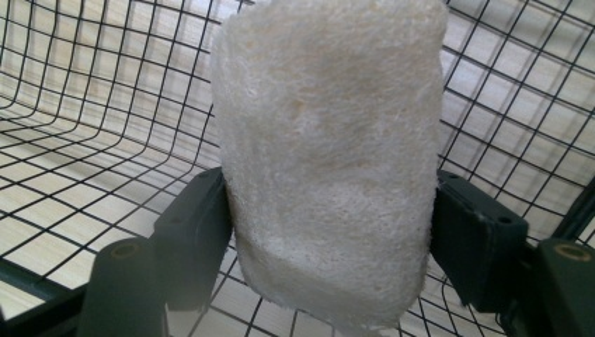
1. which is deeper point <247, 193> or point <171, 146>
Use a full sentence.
Between point <247, 193> and point <171, 146>, the one lying at greater depth is point <171, 146>.
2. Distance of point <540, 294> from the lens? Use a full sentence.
From the viewpoint of this photo, point <540, 294> is 5.9 cm away.
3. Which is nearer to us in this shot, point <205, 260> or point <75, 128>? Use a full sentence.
From the camera's viewpoint, the closer of point <205, 260> and point <75, 128> is point <205, 260>.
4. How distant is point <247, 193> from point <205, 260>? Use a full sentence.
The Euclidean distance from point <205, 260> to point <247, 193> measures 1.9 cm.
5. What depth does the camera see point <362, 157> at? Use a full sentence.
Looking through the camera, point <362, 157> is about 6.7 cm away.
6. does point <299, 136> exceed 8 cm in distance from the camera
No.
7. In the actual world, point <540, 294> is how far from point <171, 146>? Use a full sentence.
Measured in 3D, the distance from point <540, 294> to point <171, 146> is 14.7 cm.
